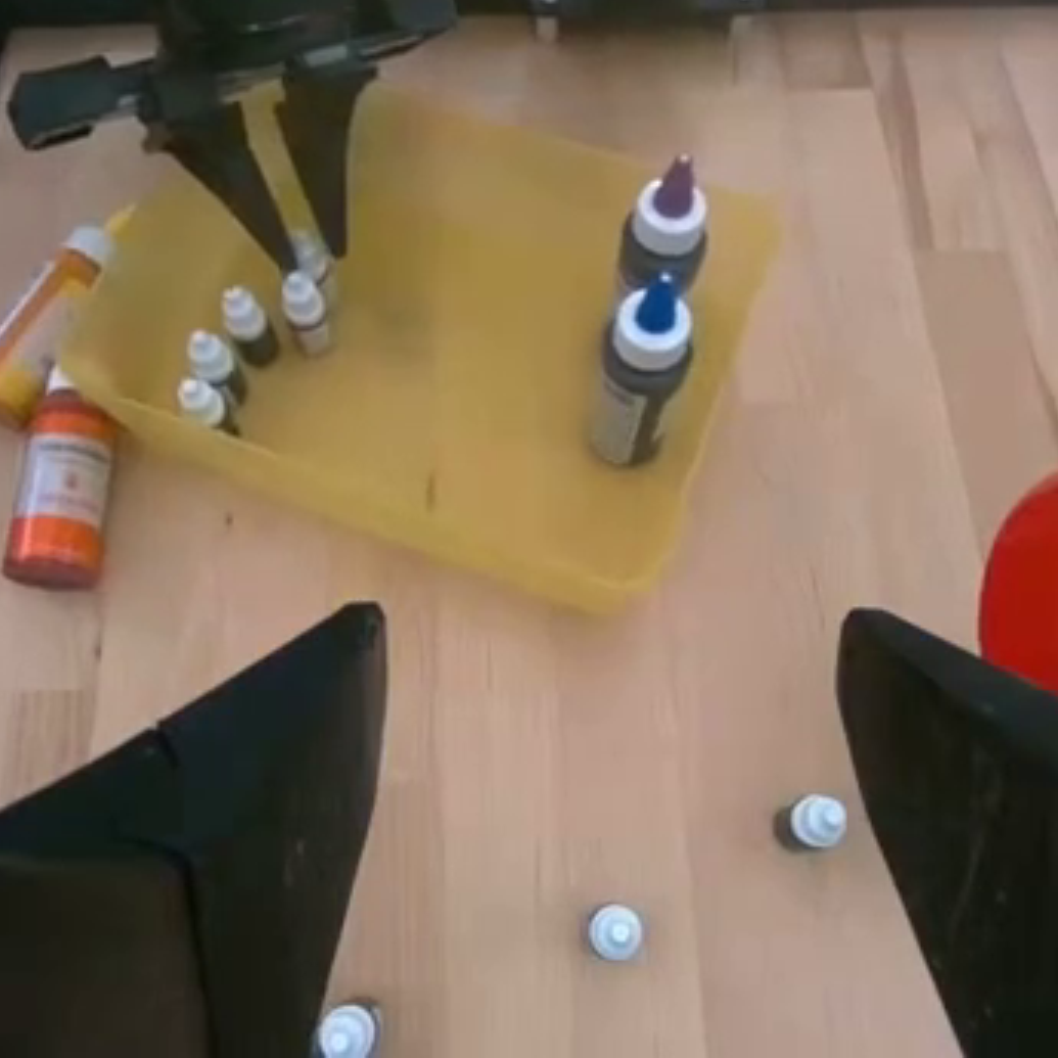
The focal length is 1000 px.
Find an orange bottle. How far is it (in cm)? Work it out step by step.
Location: (53, 553)
Edges: (47, 588), (84, 398)
Size in pixels = √((84 − 47)² + (588 − 398)²) = 194 px
Physical size ≈ 8.2 cm
Depth = focal length × physical size / size in pixels = 1000 × 8.2 / 194 = 42.3 cm
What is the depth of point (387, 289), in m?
0.478
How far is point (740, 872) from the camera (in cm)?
37.8
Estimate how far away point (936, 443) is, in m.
0.451
